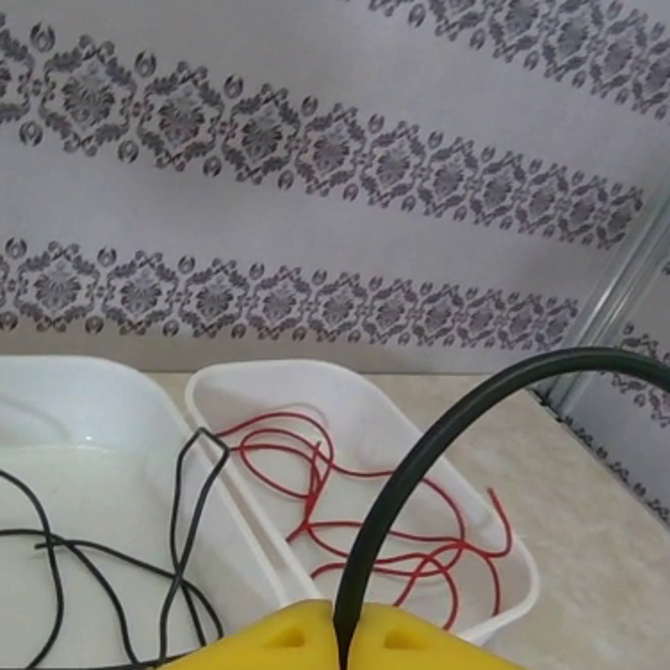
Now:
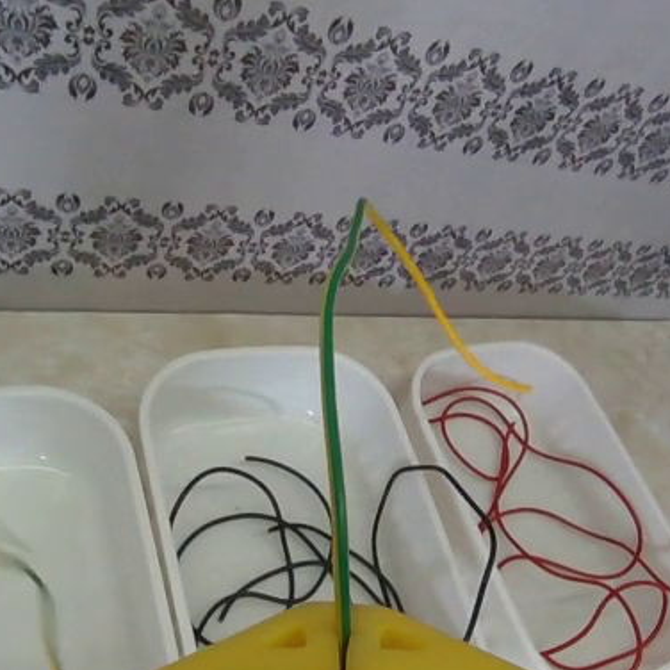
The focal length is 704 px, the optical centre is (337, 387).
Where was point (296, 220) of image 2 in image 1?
[52, 251]
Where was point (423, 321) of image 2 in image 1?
hidden
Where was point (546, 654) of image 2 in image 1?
hidden
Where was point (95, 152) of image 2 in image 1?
out of view
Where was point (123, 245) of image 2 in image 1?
out of view
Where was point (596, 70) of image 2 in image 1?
[304, 87]
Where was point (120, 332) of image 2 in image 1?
out of view
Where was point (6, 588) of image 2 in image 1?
out of view
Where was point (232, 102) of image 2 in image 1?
out of view
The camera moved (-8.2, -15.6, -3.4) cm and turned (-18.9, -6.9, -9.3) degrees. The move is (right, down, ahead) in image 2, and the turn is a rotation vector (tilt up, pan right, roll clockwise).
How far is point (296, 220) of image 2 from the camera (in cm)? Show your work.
In image 1: (52, 251)
Lens distortion: small
Corrected for the turn = (52, 251) rotated by (18.9, 6.9, 9.3) degrees = (163, -49)
Shift in y = -49 - 220 = -269 px
Pixels from centre = -49 - 387 = -436 px
Depth = (focal length * move down - pixels from centre * move ahead) / shift = (704 * (-15.6) - (-436) * (-3.4)) / (-269) = (-10982.4 - 1482.4) / (-269) = -12464.8 / (-269) = 46.3 cm
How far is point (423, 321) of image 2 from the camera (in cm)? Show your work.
In image 1: hidden, so can't triangulate
Depth ≈ 60.4 cm
